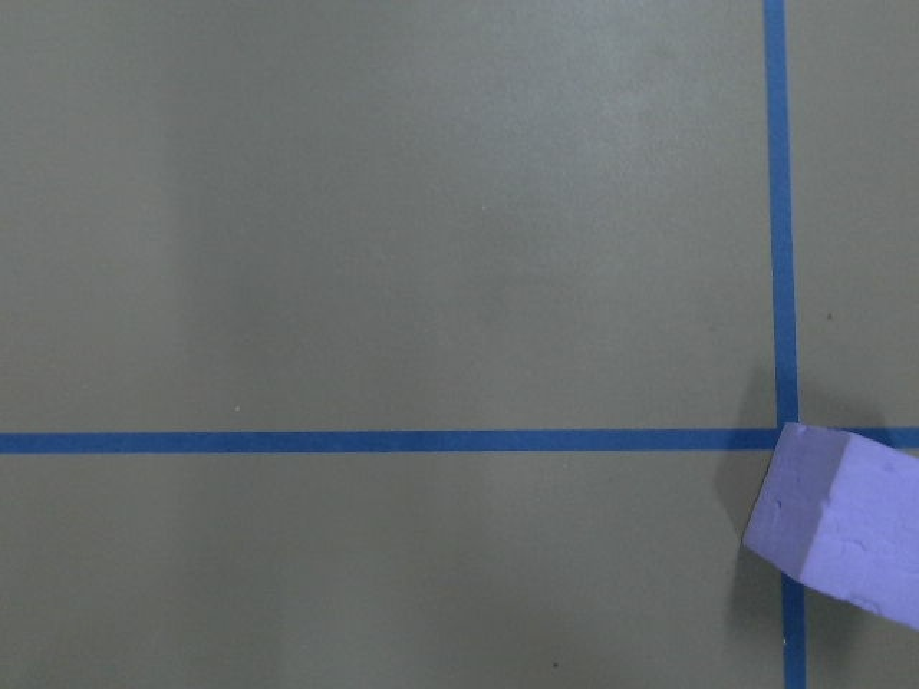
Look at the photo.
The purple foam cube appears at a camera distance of 25.9 centimeters.
